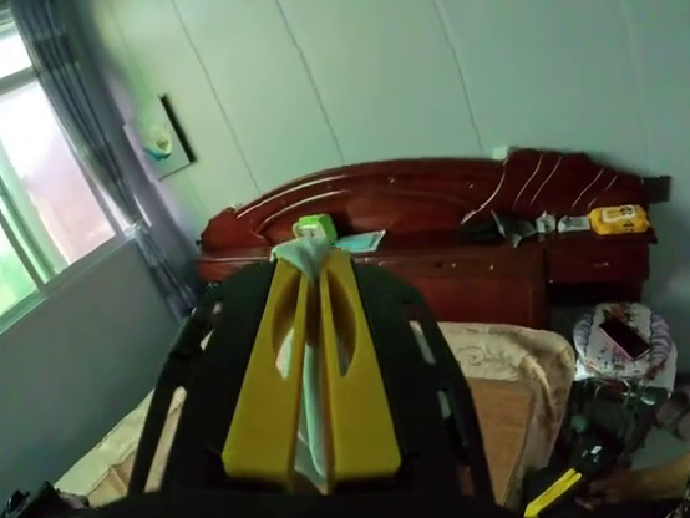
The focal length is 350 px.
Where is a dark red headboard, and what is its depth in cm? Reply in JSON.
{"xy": [399, 198], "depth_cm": 140.0}
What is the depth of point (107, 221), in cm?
259.3
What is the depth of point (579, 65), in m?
0.829
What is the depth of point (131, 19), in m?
1.862
